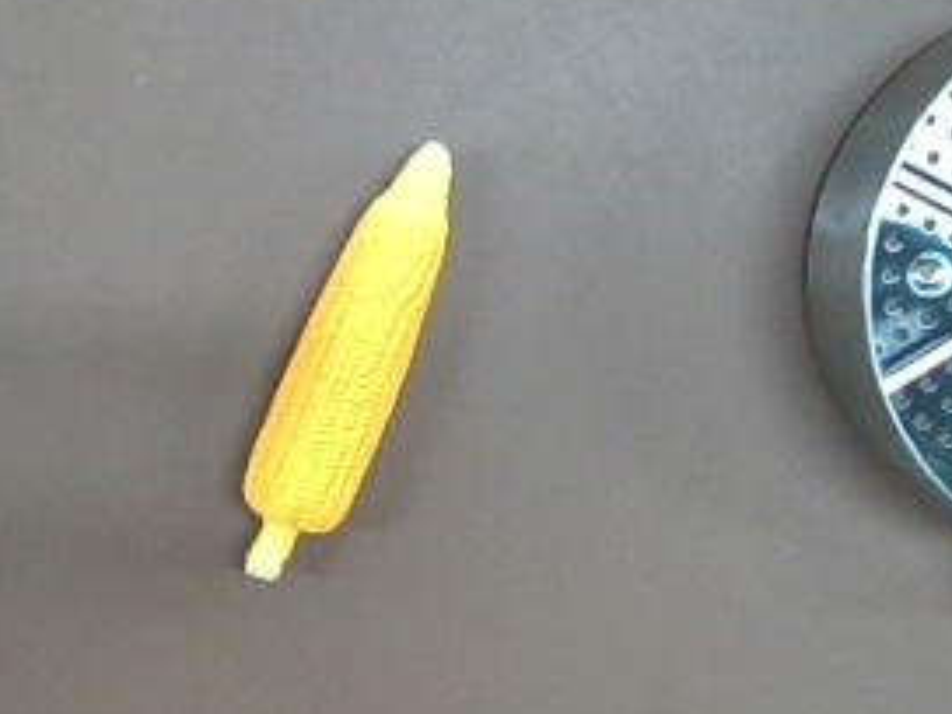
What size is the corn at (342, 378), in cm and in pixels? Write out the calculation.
True size ≈ 21.0 cm
Edges: (262, 575), (439, 145)
Size in the image = √((439 - 262)² + (575 - 145)²) = 465 px
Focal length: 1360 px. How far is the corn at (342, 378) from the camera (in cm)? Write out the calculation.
Depth = focal length · true size / size in the image = 1360 · 21.0 / 465 = 61.4 cm
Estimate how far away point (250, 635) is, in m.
0.65
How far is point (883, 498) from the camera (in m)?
0.62
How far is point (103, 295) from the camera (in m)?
0.63
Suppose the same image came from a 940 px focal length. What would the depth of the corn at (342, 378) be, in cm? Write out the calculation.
Depth = focal length · true size / size in the image = 940 · 21.0 / 465 = 42.5 cm
